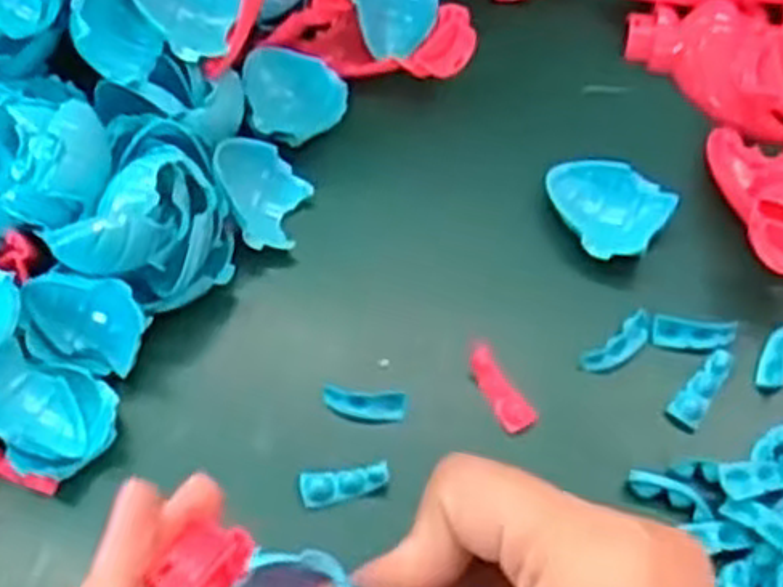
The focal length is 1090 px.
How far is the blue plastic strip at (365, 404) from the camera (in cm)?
37.5
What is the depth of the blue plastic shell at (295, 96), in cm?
43.8
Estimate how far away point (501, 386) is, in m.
0.370
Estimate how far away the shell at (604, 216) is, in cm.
40.7
